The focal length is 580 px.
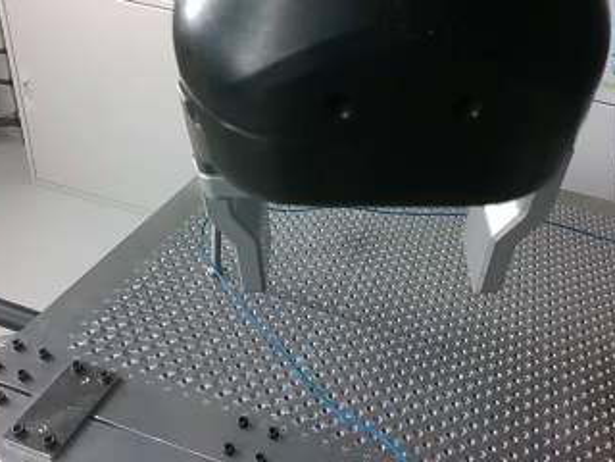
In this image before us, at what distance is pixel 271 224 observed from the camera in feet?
2.700

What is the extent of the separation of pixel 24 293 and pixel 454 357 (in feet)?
4.567

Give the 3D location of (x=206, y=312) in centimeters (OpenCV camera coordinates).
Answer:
(-11.3, 9.2, 65.9)

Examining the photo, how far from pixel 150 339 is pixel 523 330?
1.416ft

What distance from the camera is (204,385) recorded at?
0.573 metres

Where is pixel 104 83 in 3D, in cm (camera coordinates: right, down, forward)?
(-60.2, -43.6, 178.0)

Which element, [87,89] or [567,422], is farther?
[87,89]

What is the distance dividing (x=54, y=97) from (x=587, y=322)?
67.08 inches

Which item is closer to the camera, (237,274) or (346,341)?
(346,341)

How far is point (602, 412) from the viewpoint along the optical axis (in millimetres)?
597

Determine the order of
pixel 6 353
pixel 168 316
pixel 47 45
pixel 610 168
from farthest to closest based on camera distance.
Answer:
pixel 47 45 → pixel 610 168 → pixel 168 316 → pixel 6 353

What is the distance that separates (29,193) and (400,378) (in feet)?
5.914

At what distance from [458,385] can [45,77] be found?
5.544 ft

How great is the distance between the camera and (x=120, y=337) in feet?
2.017

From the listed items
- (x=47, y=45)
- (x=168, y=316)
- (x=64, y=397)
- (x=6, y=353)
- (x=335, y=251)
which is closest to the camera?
(x=64, y=397)

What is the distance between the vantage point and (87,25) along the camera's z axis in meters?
1.695

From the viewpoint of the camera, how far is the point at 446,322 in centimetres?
69.0

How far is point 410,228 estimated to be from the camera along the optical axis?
85.8 cm

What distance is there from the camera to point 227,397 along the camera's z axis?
0.564 m

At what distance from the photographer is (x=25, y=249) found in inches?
71.13

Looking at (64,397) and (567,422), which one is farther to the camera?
(567,422)

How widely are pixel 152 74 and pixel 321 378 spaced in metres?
1.338

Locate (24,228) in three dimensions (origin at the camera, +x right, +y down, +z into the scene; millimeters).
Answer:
(-898, -8, 1893)
